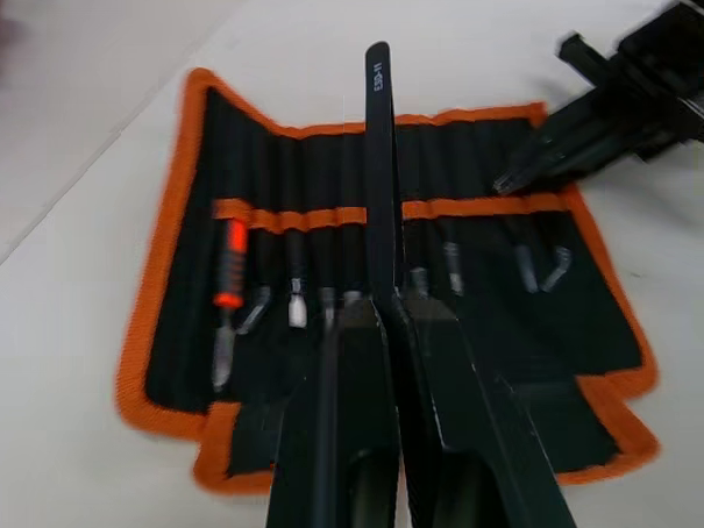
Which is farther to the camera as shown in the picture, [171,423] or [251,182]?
[251,182]

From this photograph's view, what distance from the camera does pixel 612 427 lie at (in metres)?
0.163

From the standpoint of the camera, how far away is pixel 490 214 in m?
0.225

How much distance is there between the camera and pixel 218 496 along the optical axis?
0.558 feet

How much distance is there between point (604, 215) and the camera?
0.753 feet

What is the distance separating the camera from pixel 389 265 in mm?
101

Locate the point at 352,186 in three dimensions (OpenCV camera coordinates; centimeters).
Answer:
(0.0, -4.0, 23.5)

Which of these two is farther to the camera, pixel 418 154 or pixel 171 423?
pixel 418 154

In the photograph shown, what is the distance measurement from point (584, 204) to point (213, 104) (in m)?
0.202

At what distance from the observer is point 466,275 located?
0.208 metres

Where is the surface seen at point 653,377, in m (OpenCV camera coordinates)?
(0.121, 0.046, 0.184)

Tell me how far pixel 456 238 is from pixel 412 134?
0.242ft

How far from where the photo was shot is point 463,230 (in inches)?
8.72

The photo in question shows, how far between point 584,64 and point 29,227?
306 mm

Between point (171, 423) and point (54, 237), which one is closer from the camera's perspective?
point (171, 423)

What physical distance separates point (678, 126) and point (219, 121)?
21.8cm

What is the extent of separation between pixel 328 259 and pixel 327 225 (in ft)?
0.065

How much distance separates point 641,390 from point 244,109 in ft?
0.773

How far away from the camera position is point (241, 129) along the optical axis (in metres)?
0.242

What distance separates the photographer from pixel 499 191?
22.9 cm

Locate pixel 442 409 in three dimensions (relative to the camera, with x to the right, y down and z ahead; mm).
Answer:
(12, 20, 61)
